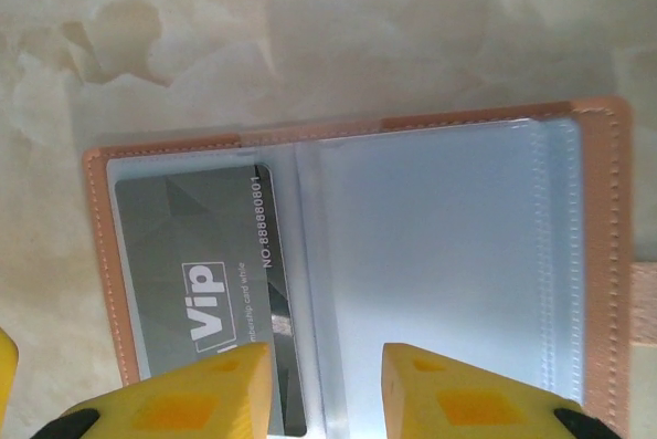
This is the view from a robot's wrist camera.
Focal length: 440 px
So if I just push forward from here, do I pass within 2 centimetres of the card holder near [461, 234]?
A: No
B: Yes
A

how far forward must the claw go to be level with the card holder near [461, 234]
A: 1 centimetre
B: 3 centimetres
B

